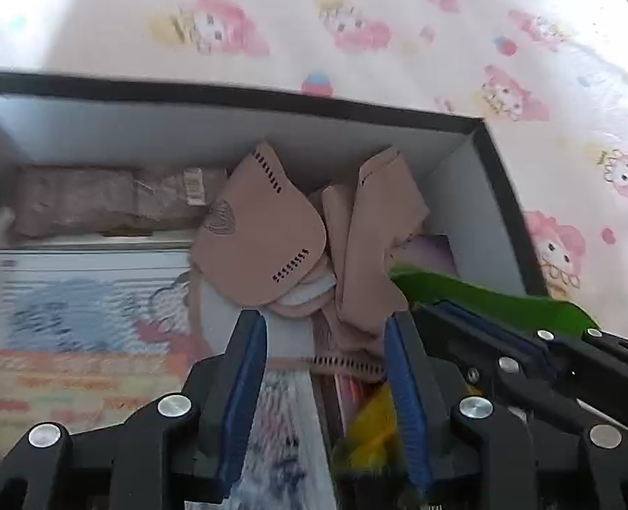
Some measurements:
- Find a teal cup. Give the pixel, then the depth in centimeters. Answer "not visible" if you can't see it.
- not visible
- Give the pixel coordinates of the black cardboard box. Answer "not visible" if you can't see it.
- (210,96)
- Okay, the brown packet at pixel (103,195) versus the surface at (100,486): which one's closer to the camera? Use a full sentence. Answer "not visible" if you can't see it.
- From the camera's viewpoint, the closer of the brown packet at pixel (103,195) and the surface at (100,486) is the surface at (100,486).
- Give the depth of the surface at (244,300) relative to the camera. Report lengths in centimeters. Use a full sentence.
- The range from the camera to the surface at (244,300) is 21.8 centimetres.
